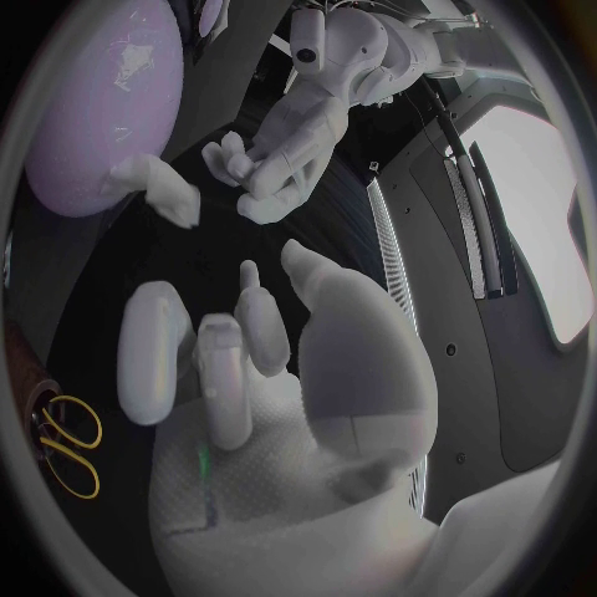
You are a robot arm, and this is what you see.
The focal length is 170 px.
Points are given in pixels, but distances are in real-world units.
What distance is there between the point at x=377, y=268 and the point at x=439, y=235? 0.70 m.
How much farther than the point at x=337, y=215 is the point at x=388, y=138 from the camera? 0.46 m.
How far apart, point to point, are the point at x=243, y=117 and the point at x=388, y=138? 2.18 m.
